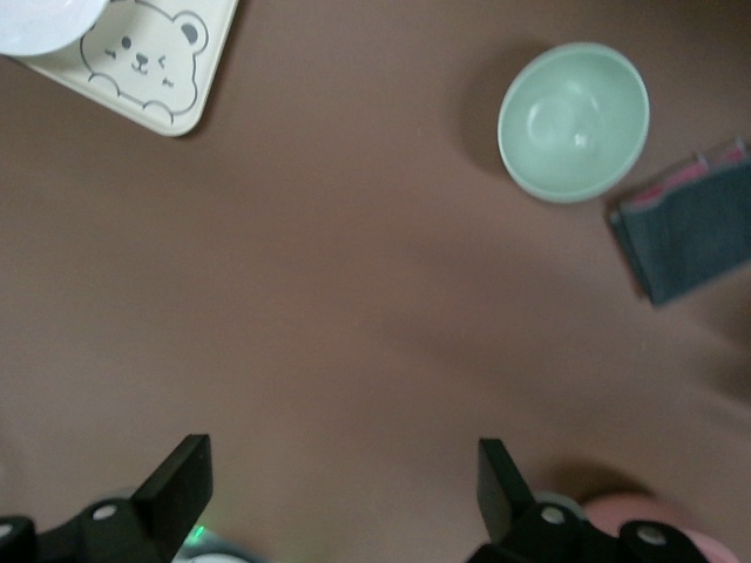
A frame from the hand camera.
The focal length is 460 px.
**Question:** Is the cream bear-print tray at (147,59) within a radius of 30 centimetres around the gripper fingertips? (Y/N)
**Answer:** N.

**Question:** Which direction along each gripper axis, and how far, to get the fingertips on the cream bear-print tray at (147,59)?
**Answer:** Left by 20.5 centimetres, up by 24.0 centimetres and forward by 29.2 centimetres.

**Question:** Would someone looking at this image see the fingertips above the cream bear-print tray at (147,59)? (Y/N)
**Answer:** N.

